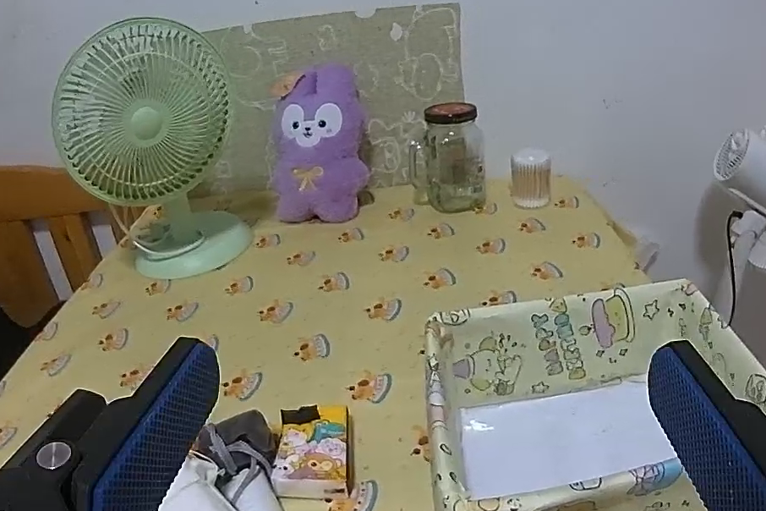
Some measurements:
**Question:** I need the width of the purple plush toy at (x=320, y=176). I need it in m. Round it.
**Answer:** 0.12 m.

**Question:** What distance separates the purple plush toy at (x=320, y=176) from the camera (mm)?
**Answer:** 698 mm.

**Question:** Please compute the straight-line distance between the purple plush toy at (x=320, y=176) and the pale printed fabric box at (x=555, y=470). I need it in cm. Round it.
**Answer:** 50 cm.

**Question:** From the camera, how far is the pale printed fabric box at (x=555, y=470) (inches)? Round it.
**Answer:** 12 in.

